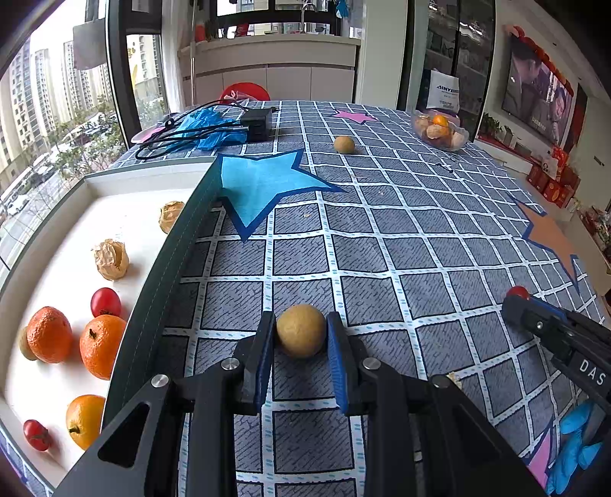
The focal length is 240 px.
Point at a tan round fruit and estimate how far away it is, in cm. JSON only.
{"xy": [300, 327], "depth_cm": 10.5}
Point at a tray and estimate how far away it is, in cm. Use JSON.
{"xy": [117, 204], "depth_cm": 20.1}
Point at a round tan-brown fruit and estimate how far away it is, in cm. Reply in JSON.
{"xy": [344, 143], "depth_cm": 26.8}
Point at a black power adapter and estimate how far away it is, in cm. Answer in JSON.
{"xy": [257, 119], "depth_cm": 27.9}
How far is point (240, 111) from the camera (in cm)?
44.5
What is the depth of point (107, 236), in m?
0.168
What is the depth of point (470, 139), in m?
1.634
